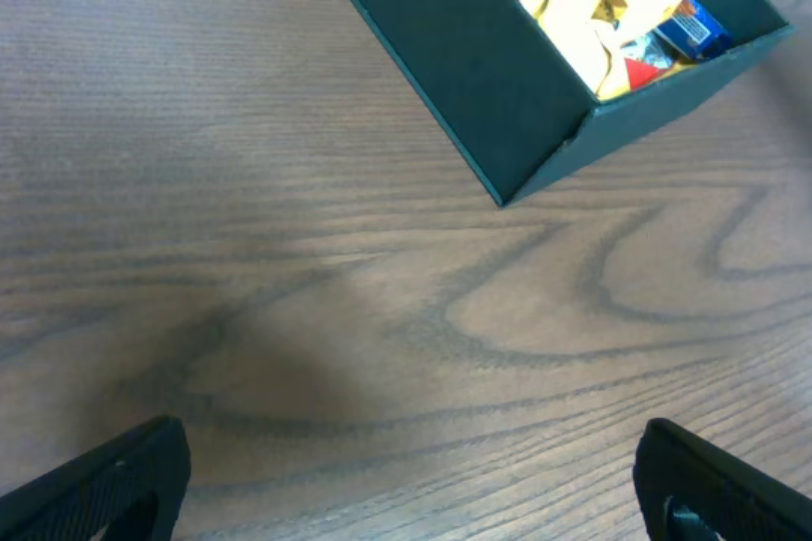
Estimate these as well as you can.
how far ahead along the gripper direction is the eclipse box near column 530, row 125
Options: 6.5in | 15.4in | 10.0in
6.5in

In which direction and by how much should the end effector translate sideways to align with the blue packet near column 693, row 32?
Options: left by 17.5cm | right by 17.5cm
right by 17.5cm

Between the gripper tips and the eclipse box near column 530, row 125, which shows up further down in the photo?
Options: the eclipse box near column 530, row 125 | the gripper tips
the gripper tips

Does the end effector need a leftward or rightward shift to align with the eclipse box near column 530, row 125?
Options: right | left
right

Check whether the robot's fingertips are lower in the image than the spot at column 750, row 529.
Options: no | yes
no

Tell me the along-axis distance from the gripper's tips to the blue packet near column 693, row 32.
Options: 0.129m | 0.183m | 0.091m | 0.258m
0.258m

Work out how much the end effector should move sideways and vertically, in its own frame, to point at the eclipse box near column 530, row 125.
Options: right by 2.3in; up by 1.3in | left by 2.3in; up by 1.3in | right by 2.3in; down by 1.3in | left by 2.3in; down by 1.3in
right by 2.3in; up by 1.3in

